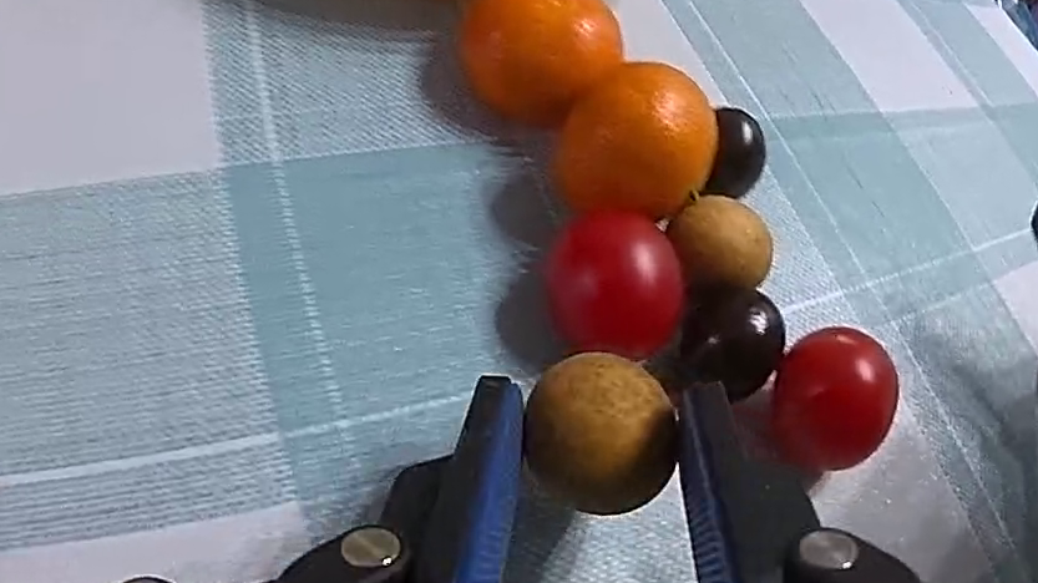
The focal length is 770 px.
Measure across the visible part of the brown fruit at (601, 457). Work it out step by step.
Physical size ≈ 2.8 cm
Edges: (601, 354), (601, 515)
Size in the image = 515 − 354 = 161 px
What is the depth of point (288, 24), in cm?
22.6
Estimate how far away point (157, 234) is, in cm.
16.7
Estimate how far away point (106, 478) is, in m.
0.129
